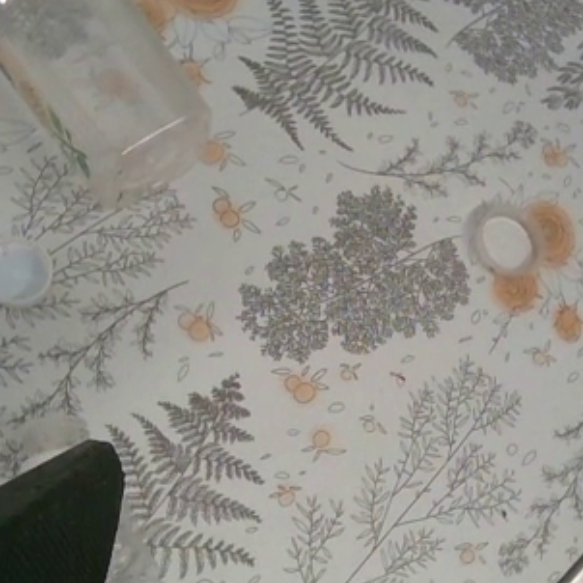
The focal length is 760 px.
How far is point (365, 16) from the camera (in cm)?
43.9
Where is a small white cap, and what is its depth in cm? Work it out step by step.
Pixel: (14, 265)
Edge pixels: (14, 240), (14, 307)
Span in the image = 307 - 240 = 67 px
Real span ≈ 3.1 cm
Distance = focal length * real span / span in the image = 760 * 3.1 / 67 = 35.2 cm
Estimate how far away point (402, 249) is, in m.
0.413
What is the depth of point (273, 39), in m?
0.416
